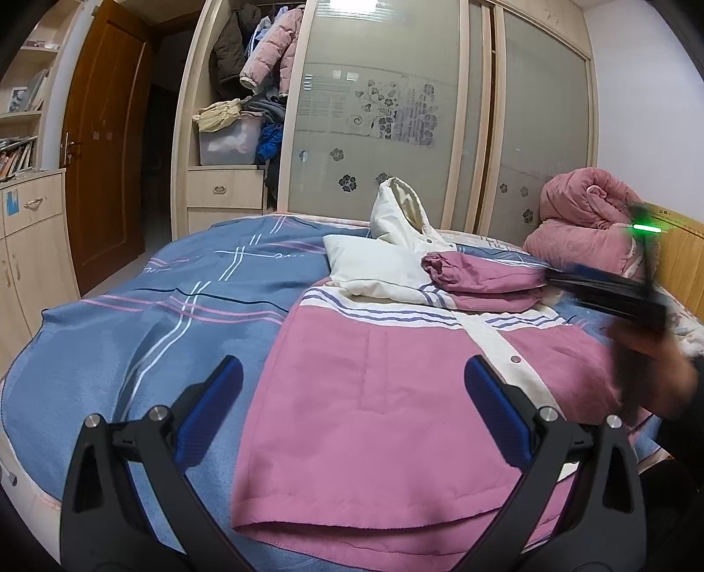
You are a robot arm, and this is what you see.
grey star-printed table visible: False.
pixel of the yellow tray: Not in this picture.
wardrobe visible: True.
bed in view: True.
